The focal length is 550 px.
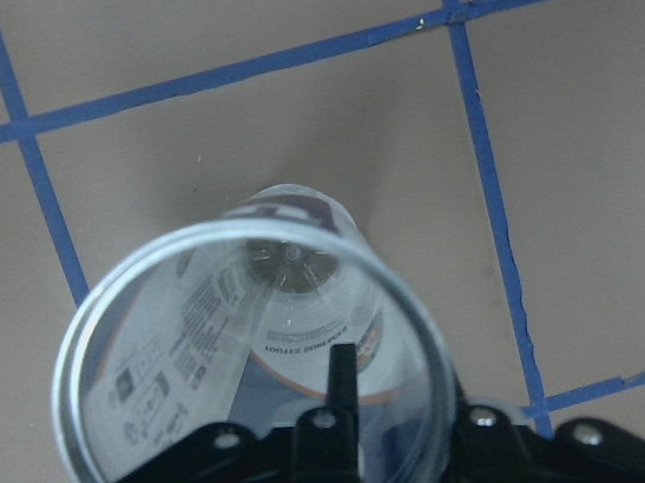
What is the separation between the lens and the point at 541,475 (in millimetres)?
90

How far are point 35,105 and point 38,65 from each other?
2.1 centimetres

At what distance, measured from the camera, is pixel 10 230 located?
30.8cm

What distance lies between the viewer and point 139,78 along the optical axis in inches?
11.80

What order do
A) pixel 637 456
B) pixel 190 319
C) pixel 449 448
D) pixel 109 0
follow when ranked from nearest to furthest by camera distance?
pixel 637 456
pixel 449 448
pixel 190 319
pixel 109 0

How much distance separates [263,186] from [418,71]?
10.6 cm

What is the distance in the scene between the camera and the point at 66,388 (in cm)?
13.3

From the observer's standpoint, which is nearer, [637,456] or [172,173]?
[637,456]

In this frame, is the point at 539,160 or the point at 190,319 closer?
the point at 190,319

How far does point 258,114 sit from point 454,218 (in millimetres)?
124

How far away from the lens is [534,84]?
0.305m

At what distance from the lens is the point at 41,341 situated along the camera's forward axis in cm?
31.5

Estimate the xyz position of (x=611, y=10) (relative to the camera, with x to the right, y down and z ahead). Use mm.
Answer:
(161, -130, 301)

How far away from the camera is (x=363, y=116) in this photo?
0.305 meters

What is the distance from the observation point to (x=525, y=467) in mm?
95

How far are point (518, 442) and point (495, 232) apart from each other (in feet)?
0.733

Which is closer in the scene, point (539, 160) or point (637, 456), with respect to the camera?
point (637, 456)

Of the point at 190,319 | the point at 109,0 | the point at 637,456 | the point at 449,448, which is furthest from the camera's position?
the point at 109,0

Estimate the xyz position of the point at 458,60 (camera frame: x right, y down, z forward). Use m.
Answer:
(0.075, -0.100, 0.302)

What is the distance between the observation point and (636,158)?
12.26 inches

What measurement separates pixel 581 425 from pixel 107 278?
0.362 ft

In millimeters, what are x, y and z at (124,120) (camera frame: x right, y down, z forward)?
(-106, -65, 302)

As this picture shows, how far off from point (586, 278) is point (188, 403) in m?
0.248
